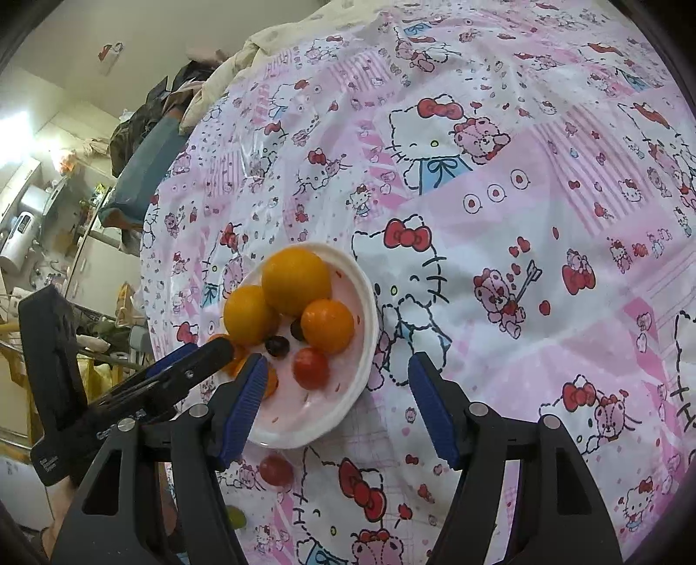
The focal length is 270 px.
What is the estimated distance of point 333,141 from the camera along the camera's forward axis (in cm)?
30.0

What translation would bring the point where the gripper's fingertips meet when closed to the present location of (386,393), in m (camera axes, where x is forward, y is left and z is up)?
(0.049, -0.034, -0.037)

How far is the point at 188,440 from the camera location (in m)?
0.060

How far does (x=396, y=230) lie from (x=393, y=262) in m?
0.030

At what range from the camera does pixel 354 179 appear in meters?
0.267

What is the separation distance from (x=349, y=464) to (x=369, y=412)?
50 mm

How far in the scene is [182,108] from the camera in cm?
63.4

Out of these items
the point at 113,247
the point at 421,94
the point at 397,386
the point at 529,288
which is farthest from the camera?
the point at 113,247

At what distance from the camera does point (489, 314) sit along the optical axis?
0.163 m

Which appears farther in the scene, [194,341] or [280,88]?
[280,88]

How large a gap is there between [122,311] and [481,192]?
225.0cm

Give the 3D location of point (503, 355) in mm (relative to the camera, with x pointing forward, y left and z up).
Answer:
(151, -111, -44)

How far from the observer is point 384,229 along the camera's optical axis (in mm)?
223

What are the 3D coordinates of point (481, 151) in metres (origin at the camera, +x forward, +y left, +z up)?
(0.182, -0.123, 0.118)

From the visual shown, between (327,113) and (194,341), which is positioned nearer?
(327,113)

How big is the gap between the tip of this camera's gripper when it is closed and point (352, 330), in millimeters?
80

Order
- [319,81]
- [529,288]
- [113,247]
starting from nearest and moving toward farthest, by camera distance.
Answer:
[529,288] → [319,81] → [113,247]

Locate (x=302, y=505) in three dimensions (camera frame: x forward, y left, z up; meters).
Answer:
(0.187, 0.032, -0.198)

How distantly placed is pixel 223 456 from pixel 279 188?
317 millimetres

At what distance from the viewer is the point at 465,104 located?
203 mm

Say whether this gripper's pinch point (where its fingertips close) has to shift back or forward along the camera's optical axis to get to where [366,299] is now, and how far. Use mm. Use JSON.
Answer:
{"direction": "forward", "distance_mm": 75}

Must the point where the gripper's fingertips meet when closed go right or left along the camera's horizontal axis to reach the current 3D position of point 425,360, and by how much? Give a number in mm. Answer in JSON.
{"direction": "right", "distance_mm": 38}

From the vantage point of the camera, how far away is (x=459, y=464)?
6.2cm

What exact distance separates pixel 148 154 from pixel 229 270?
1.595ft

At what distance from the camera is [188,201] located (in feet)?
1.503

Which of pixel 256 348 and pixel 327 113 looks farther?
pixel 327 113
